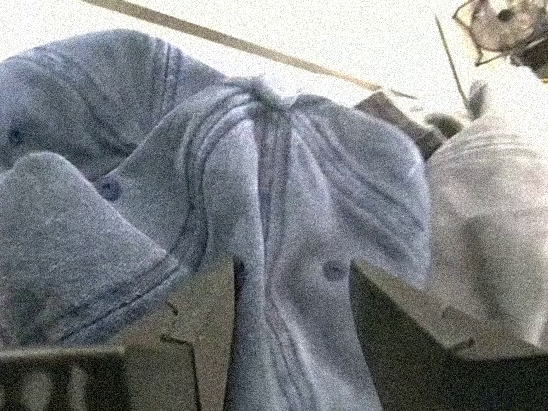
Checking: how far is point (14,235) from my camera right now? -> Roughly 4 in from the viewpoint.
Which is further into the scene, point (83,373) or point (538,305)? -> That's point (538,305).
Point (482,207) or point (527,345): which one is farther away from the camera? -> Point (482,207), I'd say.
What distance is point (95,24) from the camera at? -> The camera is 54 in from point (95,24).
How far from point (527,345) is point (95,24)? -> It's about 65 in.
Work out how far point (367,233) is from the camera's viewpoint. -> 6 in from the camera.
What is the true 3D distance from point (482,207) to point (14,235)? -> Roughly 7 in.
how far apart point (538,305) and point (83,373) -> Roughly 7 in in a straight line.
